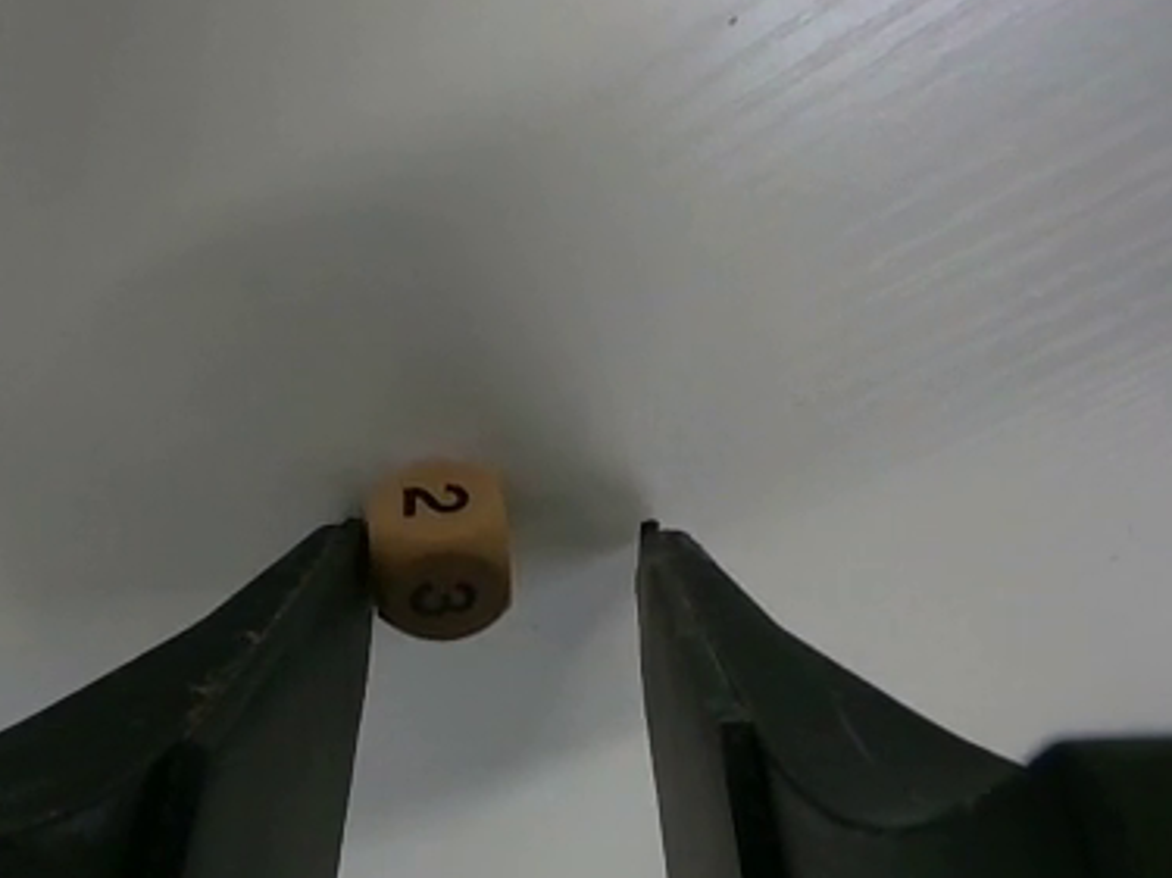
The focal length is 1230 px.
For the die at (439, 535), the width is 16 mm.
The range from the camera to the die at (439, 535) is 138 mm.
